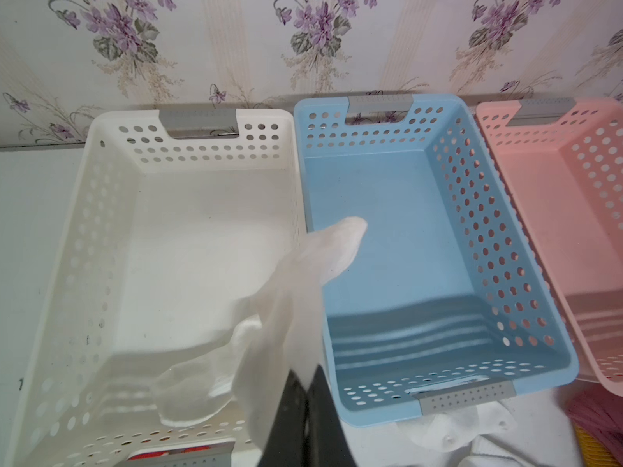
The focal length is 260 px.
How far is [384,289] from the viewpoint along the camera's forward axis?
312mm

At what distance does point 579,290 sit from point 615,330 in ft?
0.173

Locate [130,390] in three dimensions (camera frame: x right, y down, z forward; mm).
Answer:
(-176, 144, 254)

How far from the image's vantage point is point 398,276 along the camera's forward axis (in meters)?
0.320

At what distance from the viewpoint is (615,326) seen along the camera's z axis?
1.055ft

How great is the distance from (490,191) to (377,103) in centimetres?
15.6

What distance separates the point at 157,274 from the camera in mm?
295

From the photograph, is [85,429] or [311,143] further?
[311,143]

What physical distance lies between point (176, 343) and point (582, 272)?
0.499m

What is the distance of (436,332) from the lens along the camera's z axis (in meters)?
0.301

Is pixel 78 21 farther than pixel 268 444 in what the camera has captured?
Yes

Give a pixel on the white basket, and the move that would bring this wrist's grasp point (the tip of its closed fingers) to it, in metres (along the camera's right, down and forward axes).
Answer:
(72, 251), offset (-0.206, -0.035, 0.128)

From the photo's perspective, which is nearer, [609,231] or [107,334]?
[107,334]

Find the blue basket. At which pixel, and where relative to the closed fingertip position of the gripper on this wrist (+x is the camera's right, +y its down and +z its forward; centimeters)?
[505,262], offset (20.4, -2.1, 18.1)

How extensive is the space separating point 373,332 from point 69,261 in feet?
0.972

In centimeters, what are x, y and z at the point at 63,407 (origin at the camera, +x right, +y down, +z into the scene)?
(-19.6, 12.9, 20.6)

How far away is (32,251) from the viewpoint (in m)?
0.292

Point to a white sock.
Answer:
(314, 275)

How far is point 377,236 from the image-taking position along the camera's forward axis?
0.335 meters

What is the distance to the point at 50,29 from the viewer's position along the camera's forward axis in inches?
10.00
